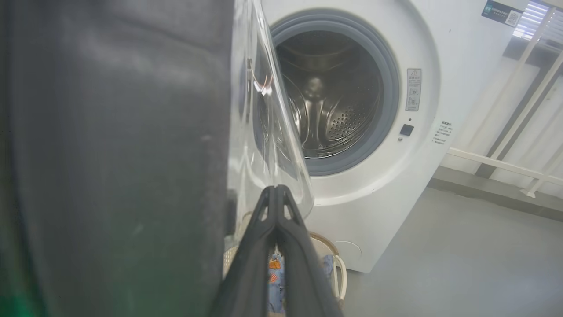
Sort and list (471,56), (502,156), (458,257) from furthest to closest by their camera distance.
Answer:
(502,156) > (458,257) > (471,56)

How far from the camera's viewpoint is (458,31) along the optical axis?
1.137 ft

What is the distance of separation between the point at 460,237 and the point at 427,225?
0.140m

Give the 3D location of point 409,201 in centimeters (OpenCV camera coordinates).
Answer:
(29.8, 11.3, 49.2)

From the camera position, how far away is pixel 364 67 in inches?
16.40

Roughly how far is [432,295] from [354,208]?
41.1 cm

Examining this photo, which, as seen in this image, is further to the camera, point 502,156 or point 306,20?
point 502,156

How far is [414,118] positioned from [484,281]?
2.382 feet

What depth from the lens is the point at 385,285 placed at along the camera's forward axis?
2.038ft

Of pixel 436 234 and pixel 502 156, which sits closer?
pixel 436 234

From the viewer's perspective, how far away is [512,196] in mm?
1241

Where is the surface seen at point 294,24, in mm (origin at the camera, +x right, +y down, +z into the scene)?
(24, -229, 381)

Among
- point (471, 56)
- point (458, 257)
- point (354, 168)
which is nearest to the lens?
point (471, 56)

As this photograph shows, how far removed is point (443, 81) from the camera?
1.256 ft

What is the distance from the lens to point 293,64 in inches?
17.79

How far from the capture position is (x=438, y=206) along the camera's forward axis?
1100 mm

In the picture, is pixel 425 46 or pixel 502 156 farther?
pixel 502 156

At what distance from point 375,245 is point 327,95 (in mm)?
406

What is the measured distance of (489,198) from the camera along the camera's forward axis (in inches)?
48.90

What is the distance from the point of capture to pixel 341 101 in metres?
0.470

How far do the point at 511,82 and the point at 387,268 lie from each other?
1.161 metres

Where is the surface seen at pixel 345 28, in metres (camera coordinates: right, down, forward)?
(0.114, -0.218, 0.371)

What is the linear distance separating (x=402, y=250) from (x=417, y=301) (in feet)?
0.634
